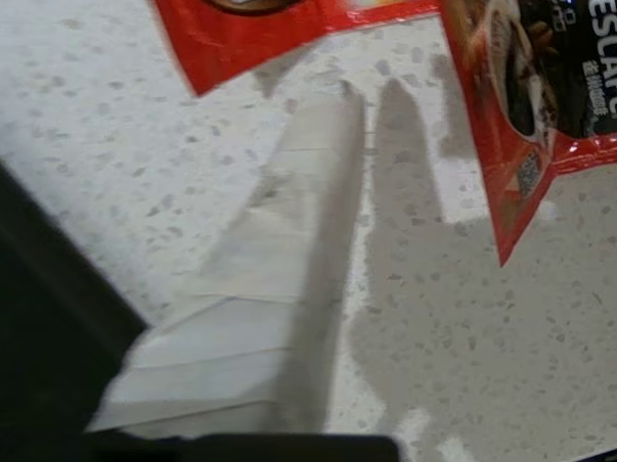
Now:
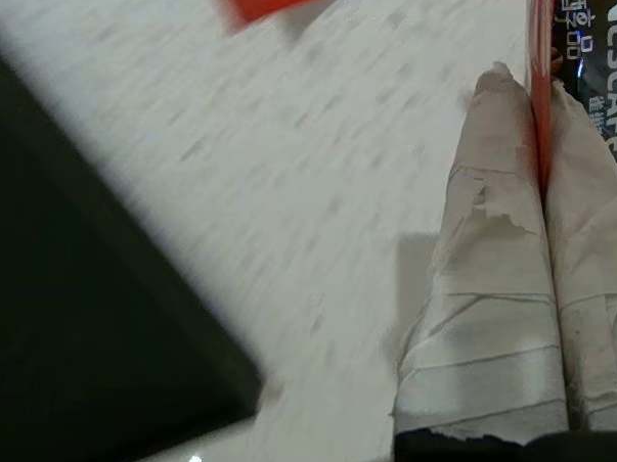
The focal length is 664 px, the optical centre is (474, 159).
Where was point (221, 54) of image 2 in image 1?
[187, 106]
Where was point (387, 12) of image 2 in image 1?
[374, 60]
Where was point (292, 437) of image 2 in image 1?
out of view
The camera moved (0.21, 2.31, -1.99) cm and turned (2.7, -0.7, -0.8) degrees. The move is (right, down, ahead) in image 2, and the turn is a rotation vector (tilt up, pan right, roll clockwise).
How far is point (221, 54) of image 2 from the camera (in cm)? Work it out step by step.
Same point in image 1: (187, 106)
Lens distortion: small
With the camera's turn undone = (187, 106) rotated by (-2.7, 0.7, 0.8) degrees = (198, 134)
Shift in y = 134 - 54 = 80 px
Pixels from centre = 134 - 159 = -25 px
Depth = (focal length * move down - pixels from centre * move ahead) / shift = (664 * 2.31 - (-25) * (-1.99)) / 80 = (1533.84 - 49.75) / 80 = 1484.09 / 80 = 18.6 cm
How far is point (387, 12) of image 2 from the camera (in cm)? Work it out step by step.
Same point in image 1: (374, 60)
Lens distortion: small
With the camera's turn undone = (374, 60) rotated by (-2.7, 0.7, 0.8) degrees = (384, 91)
Shift in y = 91 - 12 = 79 px
Pixels from centre = 91 - 159 = -68 px
Depth = (focal length * move down - pixels from centre * move ahead) / shift = (664 * 2.31 - (-68) * (-1.99)) / 79 = (1533.84 - 135.32) / 79 = 1398.52 / 79 = 17.7 cm
